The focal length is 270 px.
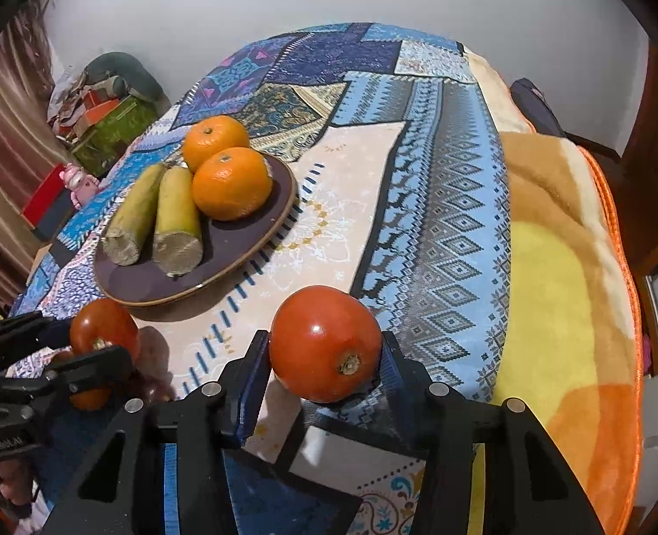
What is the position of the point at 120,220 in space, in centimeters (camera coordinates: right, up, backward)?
(-16.6, 3.9, -16.5)

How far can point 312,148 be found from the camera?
0.25 m

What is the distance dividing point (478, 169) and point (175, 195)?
22.1cm

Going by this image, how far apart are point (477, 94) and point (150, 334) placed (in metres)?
0.41

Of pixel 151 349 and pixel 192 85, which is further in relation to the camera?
pixel 192 85

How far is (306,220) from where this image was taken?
19.1cm

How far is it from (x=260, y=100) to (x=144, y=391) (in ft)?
1.25

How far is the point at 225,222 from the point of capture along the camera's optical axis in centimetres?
20.0

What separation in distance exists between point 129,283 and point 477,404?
0.23 metres

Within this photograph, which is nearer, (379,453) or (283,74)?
(379,453)

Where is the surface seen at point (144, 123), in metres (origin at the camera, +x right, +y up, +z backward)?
(-1.098, 0.876, -1.160)

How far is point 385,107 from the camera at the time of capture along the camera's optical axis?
26.7cm

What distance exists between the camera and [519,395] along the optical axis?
0.10 metres

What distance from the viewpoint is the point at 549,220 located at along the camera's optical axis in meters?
0.12

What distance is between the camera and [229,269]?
15.2 centimetres

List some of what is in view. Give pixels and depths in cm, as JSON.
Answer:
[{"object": "patterned cloth", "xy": [434, 229], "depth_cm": 14.6}, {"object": "brighter tomato", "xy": [326, 344], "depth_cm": 9.1}]

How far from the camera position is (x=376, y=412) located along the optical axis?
0.11m

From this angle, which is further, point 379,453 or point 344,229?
point 344,229
